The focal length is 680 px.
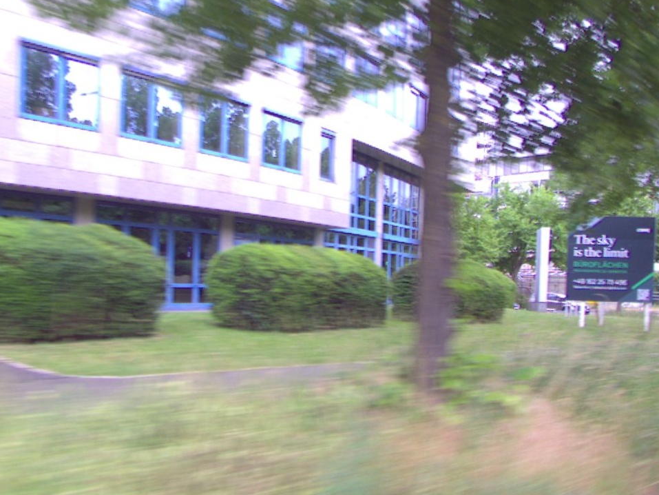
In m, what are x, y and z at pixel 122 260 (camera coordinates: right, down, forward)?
(-3.81, 0.22, 12.30)

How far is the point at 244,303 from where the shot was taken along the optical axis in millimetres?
15523

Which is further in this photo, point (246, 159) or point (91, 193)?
point (246, 159)

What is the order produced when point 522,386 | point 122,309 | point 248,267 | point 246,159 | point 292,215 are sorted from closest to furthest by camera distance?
1. point 522,386
2. point 122,309
3. point 248,267
4. point 246,159
5. point 292,215

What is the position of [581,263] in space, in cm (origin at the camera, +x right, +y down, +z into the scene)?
(898, 59, 2600)

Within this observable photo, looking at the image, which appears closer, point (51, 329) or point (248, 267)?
point (51, 329)

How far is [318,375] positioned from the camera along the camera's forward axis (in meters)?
5.80

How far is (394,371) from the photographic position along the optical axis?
5.22 m

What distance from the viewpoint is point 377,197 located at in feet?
108

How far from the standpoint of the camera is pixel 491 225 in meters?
54.7

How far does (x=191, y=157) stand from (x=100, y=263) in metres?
9.25

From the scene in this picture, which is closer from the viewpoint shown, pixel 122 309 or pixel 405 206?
pixel 122 309

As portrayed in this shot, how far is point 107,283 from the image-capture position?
11.9 meters

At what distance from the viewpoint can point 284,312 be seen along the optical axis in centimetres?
1564

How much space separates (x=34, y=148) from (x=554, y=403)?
580 inches

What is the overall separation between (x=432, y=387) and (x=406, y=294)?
16920 mm

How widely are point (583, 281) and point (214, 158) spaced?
14006 mm

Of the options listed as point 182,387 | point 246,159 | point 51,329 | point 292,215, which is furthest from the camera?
point 292,215

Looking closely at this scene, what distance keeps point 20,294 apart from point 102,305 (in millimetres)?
1590

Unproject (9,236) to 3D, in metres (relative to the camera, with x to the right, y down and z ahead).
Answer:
(-5.38, -0.20, 11.00)

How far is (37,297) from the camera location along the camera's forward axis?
10.9m

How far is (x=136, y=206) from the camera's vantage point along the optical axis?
20.3m

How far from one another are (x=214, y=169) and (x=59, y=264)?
1058 centimetres
